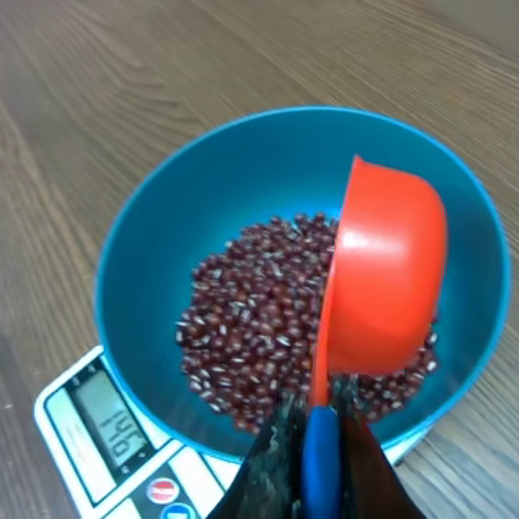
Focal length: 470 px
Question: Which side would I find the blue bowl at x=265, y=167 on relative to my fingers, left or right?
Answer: left

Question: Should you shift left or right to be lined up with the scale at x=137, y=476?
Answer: left

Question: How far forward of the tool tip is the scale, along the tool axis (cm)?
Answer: around 9.2 cm

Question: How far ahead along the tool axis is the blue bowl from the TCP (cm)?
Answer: around 18.0 cm

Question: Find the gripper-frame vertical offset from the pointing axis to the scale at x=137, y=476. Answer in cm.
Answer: down by 12.4 cm

